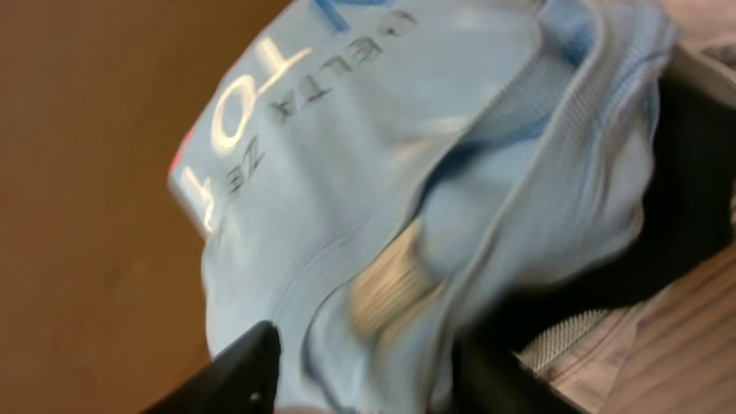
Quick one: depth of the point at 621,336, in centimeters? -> 21.3 cm
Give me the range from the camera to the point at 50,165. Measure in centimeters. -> 27.1 cm
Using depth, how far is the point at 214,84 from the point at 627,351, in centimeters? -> 34.6 cm
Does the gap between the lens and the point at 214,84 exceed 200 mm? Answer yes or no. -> yes
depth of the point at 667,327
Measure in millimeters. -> 213 mm
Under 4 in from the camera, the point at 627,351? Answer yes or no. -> no
